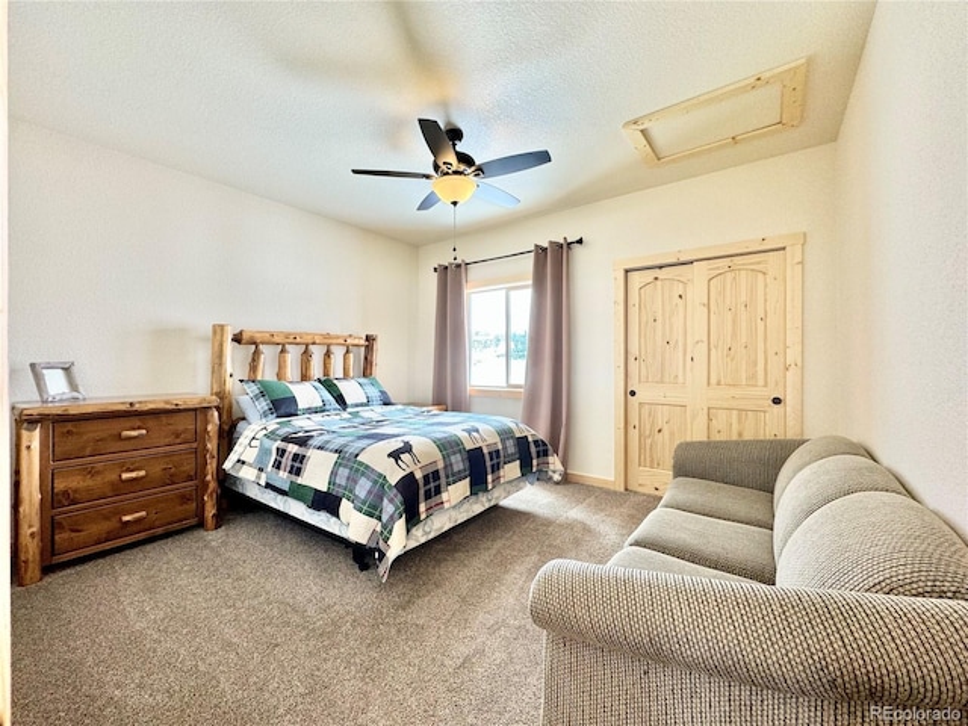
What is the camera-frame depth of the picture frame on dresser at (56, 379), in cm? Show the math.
Edges: (29, 364), (82, 398)
True span across the line of sight ~ 37.2 cm
Span in pixels = sqrt((82 - 29)**2 + (398 - 364)**2) = 63 px
Focal length ~ 400 px
Distance from the camera = focal length * true span / span in pixels = 400 * 37.2 / 63 = 236.2 cm
